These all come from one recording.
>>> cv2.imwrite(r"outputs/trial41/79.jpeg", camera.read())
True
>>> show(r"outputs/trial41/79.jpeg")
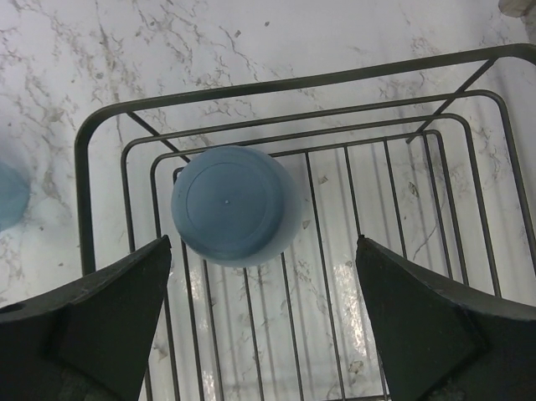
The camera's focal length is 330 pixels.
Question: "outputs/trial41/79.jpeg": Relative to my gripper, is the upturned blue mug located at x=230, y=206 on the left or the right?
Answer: left

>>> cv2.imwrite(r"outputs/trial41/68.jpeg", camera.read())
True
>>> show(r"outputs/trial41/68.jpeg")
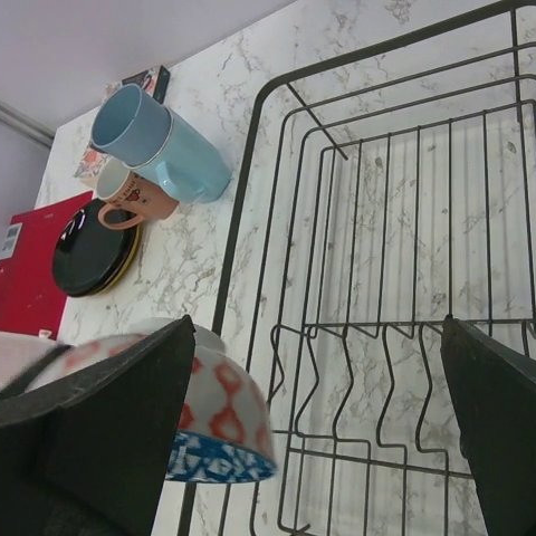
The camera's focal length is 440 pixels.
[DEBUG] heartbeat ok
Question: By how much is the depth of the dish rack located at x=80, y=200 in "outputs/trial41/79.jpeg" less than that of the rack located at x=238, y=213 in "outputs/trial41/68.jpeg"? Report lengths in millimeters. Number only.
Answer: 200

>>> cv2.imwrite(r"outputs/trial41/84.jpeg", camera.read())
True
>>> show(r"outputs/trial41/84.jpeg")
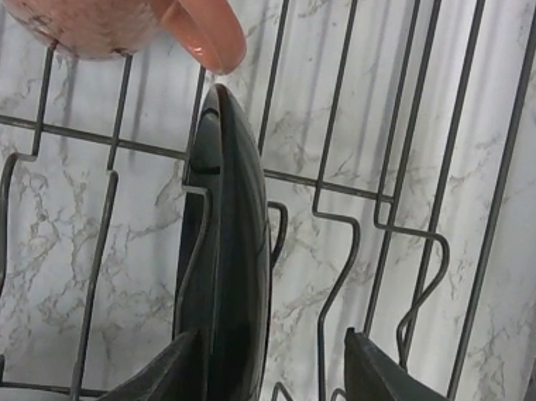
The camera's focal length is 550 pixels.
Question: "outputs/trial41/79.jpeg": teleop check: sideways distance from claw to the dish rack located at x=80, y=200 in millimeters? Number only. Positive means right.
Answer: -95

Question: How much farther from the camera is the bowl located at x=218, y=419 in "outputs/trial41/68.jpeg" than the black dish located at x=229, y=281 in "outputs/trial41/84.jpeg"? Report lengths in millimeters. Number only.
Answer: 26

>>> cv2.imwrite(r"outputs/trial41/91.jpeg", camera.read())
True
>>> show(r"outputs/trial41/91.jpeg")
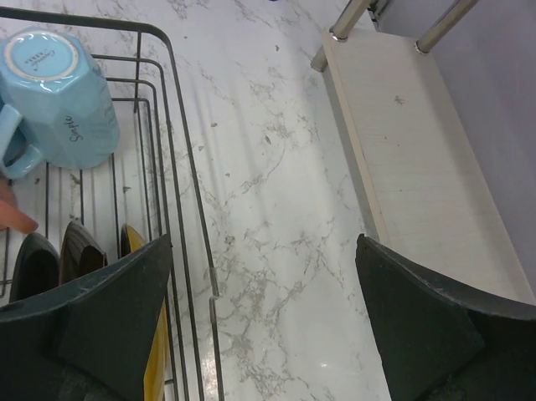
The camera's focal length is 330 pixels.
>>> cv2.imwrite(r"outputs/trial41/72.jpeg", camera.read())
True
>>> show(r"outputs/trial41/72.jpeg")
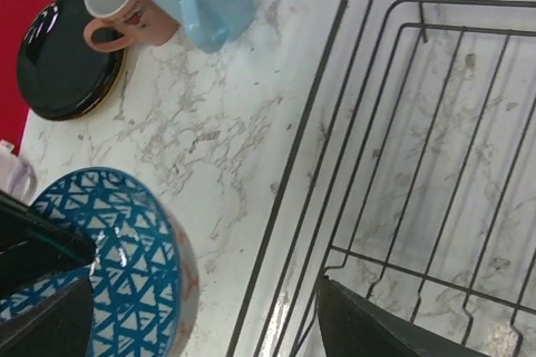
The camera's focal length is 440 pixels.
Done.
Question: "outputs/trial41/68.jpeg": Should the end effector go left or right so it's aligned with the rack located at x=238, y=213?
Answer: left

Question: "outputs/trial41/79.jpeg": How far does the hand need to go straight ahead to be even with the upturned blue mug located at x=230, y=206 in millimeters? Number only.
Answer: 13

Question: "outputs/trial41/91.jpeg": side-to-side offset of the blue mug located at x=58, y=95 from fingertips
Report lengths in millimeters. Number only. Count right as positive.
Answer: -150

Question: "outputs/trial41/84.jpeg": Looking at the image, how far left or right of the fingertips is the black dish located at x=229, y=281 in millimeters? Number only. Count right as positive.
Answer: -10

